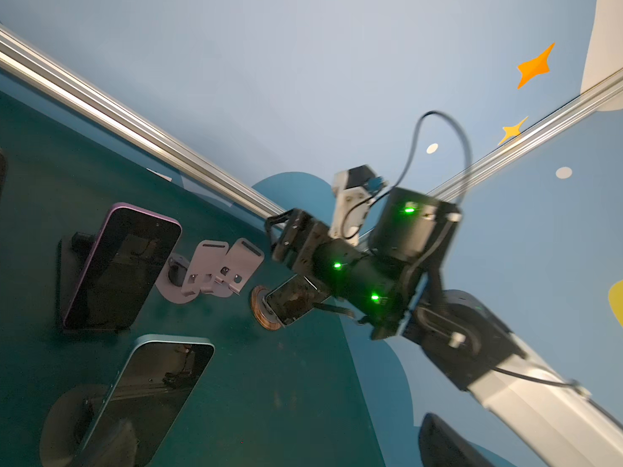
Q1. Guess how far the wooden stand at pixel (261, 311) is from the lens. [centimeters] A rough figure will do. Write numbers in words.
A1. Fifty-two centimetres

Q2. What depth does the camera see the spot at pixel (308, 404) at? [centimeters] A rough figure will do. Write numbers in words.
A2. Fifty-two centimetres

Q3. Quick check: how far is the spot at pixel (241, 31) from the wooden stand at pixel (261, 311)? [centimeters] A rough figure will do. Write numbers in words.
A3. Forty-one centimetres

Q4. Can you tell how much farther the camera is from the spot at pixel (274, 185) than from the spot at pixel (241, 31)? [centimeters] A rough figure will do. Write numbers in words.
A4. Twenty-one centimetres

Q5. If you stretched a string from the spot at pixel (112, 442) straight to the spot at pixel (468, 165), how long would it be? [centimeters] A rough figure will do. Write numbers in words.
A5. Eighty-two centimetres

